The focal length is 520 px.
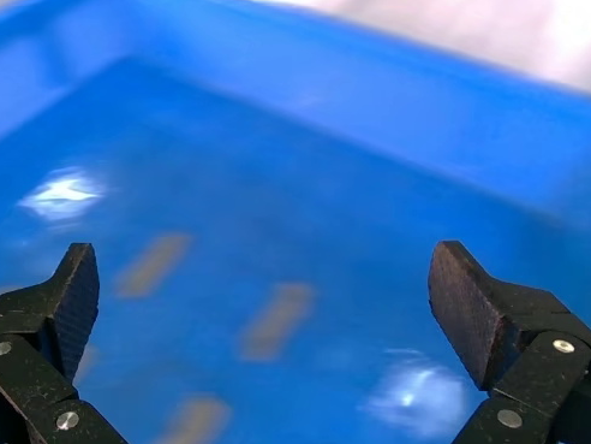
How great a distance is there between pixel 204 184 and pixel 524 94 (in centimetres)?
17.9

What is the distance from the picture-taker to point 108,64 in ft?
1.297

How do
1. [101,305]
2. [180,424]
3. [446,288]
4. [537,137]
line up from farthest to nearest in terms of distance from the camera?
[537,137] > [101,305] > [180,424] > [446,288]

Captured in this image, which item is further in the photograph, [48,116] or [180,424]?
[48,116]

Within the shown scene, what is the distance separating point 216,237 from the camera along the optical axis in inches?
11.22

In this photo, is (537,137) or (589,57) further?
(589,57)

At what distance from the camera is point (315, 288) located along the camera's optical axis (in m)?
0.268

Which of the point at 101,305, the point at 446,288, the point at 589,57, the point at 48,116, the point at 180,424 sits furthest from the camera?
the point at 589,57

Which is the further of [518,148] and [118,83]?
[118,83]

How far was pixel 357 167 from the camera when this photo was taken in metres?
0.333

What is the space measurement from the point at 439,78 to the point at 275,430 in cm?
20.6

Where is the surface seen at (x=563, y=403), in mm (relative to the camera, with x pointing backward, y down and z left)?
(-96, 31, -45)

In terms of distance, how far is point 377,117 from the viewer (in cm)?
33.4

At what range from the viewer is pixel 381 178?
32.7 centimetres

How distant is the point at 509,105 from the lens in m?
0.292

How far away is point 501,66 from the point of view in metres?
0.447

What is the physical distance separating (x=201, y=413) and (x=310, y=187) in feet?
0.496

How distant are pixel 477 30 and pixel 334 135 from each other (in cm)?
22.1

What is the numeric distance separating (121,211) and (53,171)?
0.194 feet

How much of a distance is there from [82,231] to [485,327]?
0.222 m

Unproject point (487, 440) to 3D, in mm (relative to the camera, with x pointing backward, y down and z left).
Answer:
(-83, 33, -29)

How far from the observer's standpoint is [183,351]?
236 millimetres

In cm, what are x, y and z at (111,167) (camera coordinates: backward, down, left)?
(-31.6, -3.4, 11.6)
